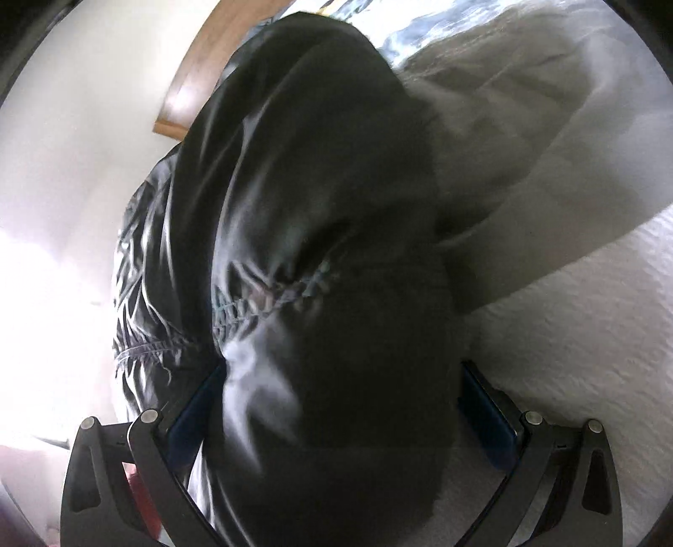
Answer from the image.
Depth ordering question: the point at 183,96 in front of the point at 474,258 relative to the camera? True or false?
False
What's the camera's distance to the point at 507,156? (Unit: inches)
3.0 inches
Estimate the camera's range to the point at 505,160. (Unit: inches)
3.0 inches
Tell me the distance between the camera and the point at 446,90. (Unit: inches)
4.0 inches
At what distance from the camera does the point at 453,189 appear? (Unit: inches)
3.7 inches
what depth is the point at 497,109 at
(Unit: inches)
3.1 inches
If you measured straight from the point at 474,258 to the point at 183,96 with a ruler, what would you get? (Unit: inches)
72.6 inches
In three-dimensional space, how far apart are the point at 497,109 and the point at 505,160? (Unit: inches)
1.2 inches
